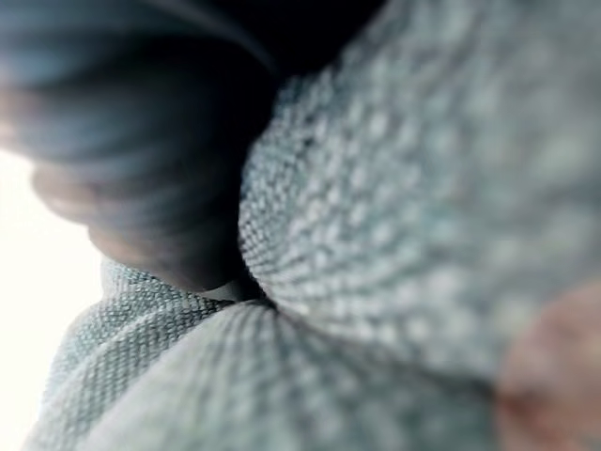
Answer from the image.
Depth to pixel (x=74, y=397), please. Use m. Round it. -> 0.06
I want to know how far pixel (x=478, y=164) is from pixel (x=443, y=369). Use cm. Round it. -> 2
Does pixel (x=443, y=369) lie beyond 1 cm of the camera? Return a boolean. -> true
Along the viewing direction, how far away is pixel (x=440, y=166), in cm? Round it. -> 3
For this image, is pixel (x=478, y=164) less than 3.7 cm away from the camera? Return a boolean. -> true
